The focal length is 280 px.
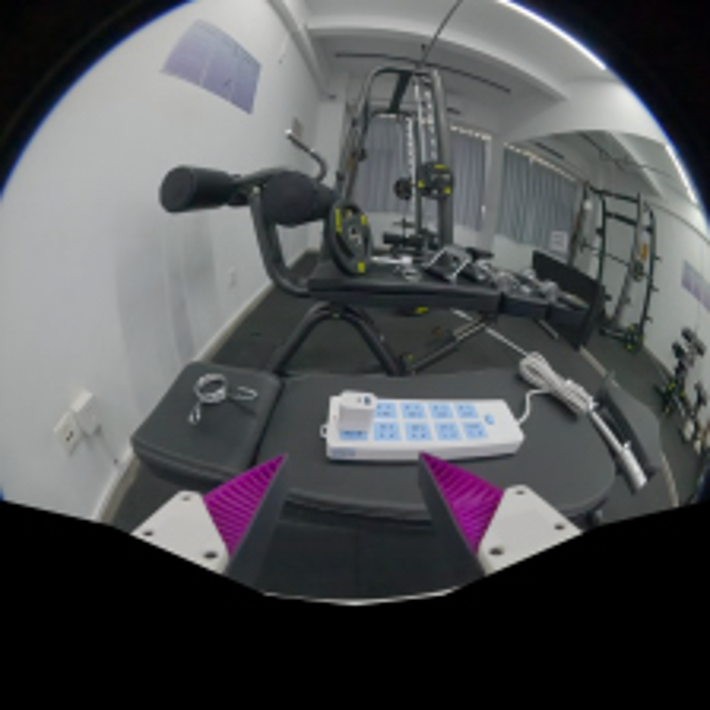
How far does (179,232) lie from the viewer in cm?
91.1

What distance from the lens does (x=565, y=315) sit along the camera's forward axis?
852 mm

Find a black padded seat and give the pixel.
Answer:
(321, 426)

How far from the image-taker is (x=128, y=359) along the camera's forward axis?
725mm

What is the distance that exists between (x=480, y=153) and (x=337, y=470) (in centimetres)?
497.0

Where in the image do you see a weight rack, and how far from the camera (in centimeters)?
(445, 210), 194.9 centimeters

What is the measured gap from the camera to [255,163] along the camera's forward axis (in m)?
1.45

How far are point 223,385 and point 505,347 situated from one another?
1937 mm

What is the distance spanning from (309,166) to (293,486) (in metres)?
3.65

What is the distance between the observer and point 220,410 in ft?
1.35

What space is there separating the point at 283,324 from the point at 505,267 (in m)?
4.20

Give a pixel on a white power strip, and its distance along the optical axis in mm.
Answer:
(419, 423), 382 mm

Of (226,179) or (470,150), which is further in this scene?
(470,150)

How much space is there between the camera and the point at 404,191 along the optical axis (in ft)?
9.65

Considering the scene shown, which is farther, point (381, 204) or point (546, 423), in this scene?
point (381, 204)

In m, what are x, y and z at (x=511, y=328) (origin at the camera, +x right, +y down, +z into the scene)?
(1.394, -0.230, 2.185)

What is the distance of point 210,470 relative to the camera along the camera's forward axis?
0.32 m

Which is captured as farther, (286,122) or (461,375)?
(286,122)

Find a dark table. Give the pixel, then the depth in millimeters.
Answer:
(191, 445), 342 millimeters

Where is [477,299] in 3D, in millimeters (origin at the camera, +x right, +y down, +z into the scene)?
(410, -183, 860)

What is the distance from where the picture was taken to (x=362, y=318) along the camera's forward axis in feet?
3.34
